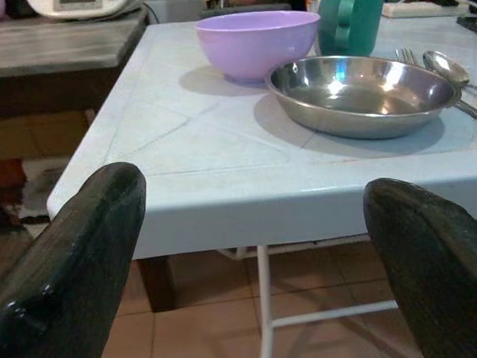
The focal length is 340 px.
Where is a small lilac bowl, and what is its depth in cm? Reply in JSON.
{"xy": [244, 44], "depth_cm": 34.5}
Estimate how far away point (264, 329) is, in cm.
76.5
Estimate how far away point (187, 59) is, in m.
0.516
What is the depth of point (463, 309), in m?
0.062
